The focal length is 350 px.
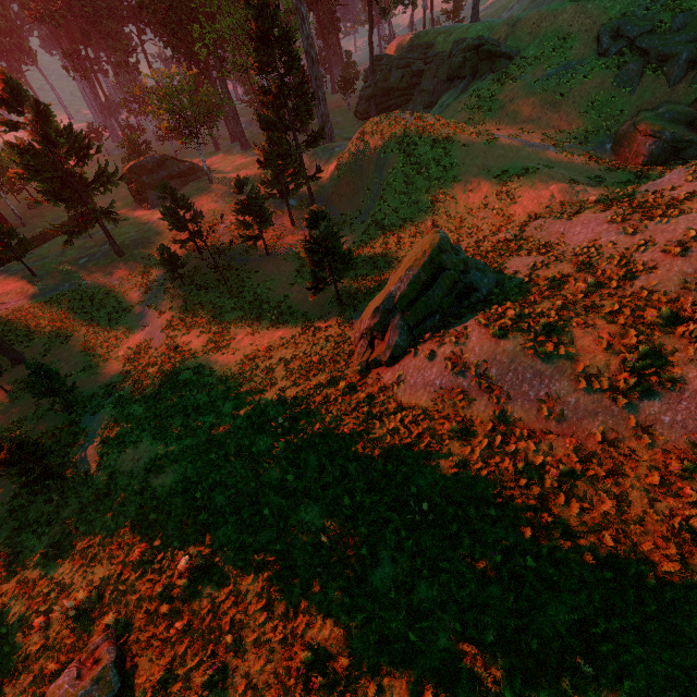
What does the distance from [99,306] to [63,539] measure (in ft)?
72.7

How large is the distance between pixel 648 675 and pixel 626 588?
1.27 m

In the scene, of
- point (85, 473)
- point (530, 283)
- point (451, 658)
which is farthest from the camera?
point (85, 473)

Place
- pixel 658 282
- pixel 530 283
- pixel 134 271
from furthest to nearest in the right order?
pixel 134 271, pixel 530 283, pixel 658 282

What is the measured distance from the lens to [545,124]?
85.8ft

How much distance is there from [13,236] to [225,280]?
20580 millimetres

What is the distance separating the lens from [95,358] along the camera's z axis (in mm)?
24141

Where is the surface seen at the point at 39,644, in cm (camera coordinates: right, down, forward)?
(-839, 803, 947)

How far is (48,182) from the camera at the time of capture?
27.9 m

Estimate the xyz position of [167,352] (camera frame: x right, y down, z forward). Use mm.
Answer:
(-11439, 240, 21984)

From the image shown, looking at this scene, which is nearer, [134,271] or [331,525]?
[331,525]

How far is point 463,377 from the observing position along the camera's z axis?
11.0 meters

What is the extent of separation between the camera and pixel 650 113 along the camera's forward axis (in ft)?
73.8

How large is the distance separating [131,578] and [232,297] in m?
17.7

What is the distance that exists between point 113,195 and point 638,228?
5733 cm

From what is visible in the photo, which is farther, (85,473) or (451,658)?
(85,473)

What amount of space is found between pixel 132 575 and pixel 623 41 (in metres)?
40.6

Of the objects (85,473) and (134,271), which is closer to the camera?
(85,473)

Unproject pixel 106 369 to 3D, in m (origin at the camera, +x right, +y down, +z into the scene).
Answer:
(-16.02, 1.40, 23.05)

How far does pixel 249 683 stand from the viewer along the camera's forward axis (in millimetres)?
7270

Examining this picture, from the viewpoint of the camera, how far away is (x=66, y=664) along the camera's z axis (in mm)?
8742

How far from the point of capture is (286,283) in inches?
974

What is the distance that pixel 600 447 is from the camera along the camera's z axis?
27.6 ft
